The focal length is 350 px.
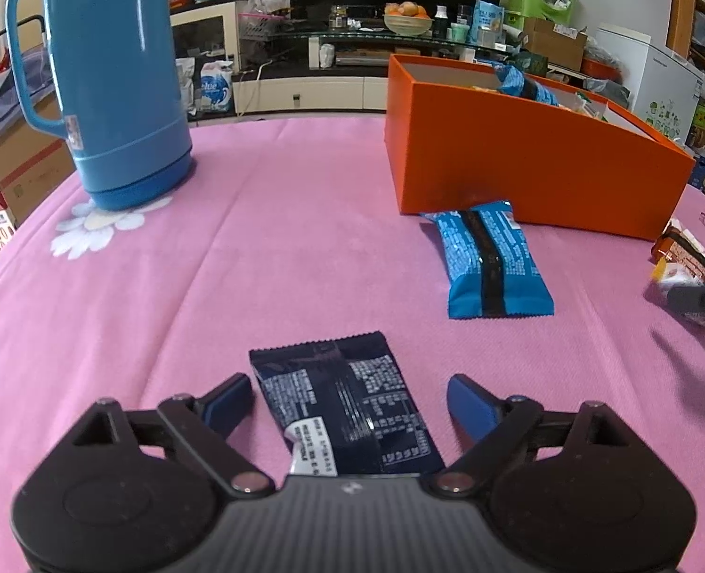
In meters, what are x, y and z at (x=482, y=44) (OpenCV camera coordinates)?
(0.561, -1.059, 1.188)

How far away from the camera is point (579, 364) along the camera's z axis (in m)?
0.167

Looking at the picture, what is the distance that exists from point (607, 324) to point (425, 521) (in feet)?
0.689

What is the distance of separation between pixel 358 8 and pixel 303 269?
1.626 m

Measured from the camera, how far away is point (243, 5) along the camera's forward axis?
1.159 meters

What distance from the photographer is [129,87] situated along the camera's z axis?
223mm

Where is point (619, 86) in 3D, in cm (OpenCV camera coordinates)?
(130.8, -99.3, 113.2)

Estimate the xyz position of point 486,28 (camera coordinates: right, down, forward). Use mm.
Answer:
(583, -1131, 1147)

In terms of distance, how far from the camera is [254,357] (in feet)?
0.503

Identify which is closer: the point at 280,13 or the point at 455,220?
the point at 455,220

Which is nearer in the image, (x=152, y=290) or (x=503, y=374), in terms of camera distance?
(x=503, y=374)

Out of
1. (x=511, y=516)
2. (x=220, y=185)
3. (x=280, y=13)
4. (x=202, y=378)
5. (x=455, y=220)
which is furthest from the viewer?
(x=280, y=13)

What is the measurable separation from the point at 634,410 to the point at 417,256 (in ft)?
0.563

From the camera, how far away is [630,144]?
0.637 feet

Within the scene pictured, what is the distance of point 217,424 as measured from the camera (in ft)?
0.353

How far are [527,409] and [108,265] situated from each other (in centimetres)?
28.1

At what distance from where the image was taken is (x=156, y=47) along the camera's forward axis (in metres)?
0.226

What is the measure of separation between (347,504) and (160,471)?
38 millimetres

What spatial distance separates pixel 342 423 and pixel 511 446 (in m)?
0.070

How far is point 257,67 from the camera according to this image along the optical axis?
4.328ft

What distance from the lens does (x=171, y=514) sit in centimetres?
4.5

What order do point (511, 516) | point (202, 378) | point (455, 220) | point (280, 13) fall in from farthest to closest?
point (280, 13) > point (455, 220) > point (202, 378) > point (511, 516)

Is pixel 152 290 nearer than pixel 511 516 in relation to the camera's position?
No
